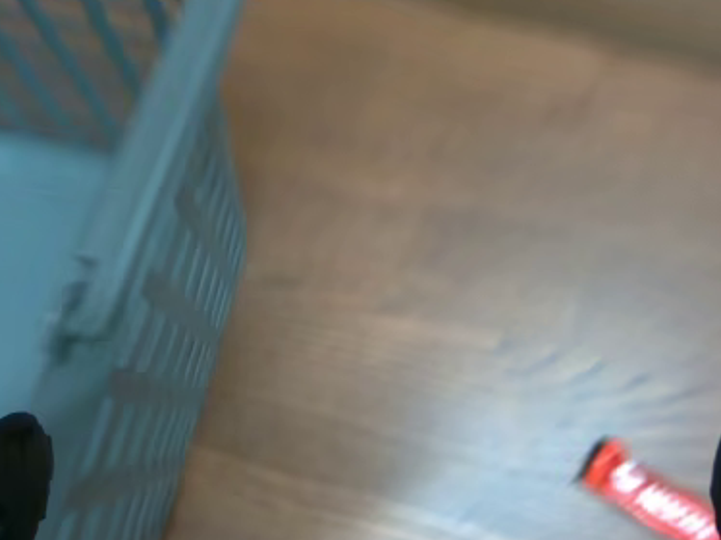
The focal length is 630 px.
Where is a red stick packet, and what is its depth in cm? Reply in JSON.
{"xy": [671, 512], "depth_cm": 38.4}
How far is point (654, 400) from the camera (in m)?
0.42
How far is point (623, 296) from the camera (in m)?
0.44
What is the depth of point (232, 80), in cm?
50.2
